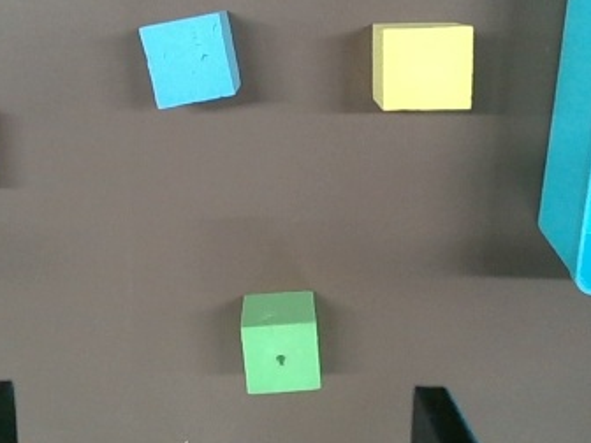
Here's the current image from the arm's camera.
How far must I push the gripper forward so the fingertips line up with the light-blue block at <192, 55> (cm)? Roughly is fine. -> About 34 cm.
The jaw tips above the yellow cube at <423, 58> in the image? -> No.
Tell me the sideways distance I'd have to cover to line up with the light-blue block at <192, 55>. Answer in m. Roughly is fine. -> 0.04 m to the left.
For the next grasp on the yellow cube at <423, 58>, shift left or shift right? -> Right.
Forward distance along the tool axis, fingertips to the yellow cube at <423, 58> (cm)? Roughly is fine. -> About 33 cm.
